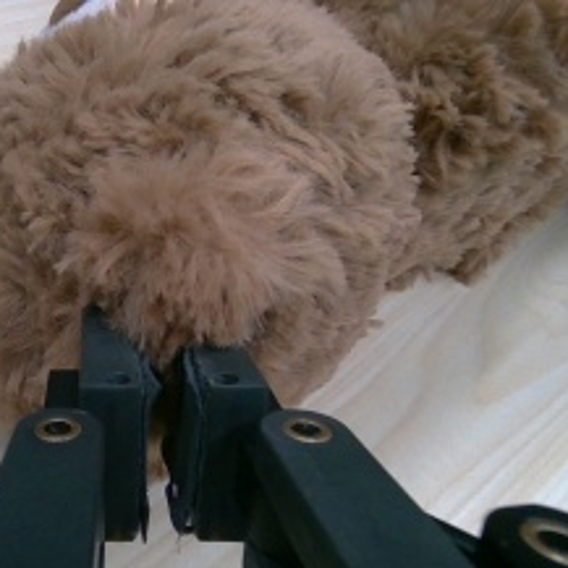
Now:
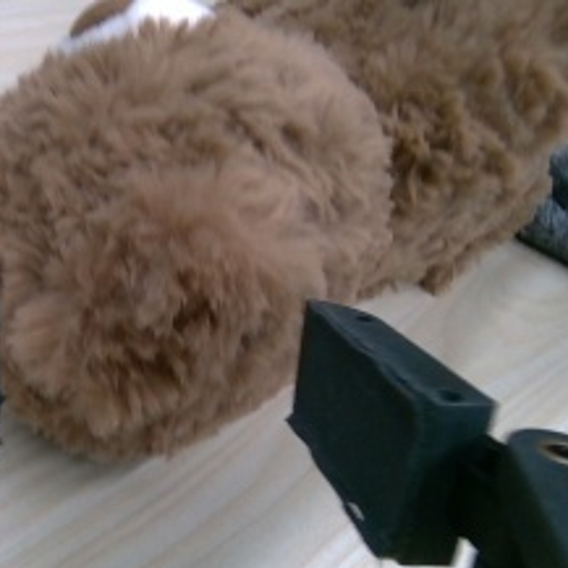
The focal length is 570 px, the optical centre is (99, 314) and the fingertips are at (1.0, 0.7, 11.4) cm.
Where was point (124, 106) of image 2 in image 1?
[101, 88]
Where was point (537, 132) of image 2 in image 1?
out of view
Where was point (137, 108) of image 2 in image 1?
[114, 89]
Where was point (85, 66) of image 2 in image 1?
[57, 50]
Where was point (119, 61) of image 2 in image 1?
[94, 40]
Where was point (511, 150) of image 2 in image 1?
[555, 107]
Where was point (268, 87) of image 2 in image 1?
[262, 53]
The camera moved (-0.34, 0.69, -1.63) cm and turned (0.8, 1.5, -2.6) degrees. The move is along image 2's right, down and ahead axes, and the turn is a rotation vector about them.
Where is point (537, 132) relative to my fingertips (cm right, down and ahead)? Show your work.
In image 1: out of view, so can't triangulate
Depth ≈ 18.1 cm
Right of the camera ≈ 14.1 cm
Down from the camera ≈ -5.9 cm
From the fingertips = (right, down, depth) - fingertips = (14.1, -5.9, 18.1) - (1.0, 0.7, 11.4) = (13.1, -6.6, 6.7) cm
Is that point where the fingertips would close? no
